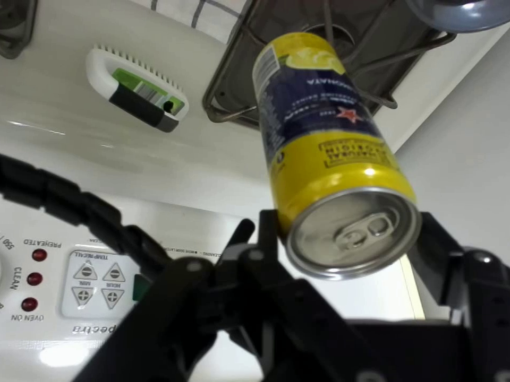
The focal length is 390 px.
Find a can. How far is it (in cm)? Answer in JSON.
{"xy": [322, 101], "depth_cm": 16.1}
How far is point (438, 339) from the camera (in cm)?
9.0
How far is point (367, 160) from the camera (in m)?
0.14
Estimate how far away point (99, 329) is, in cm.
28.4
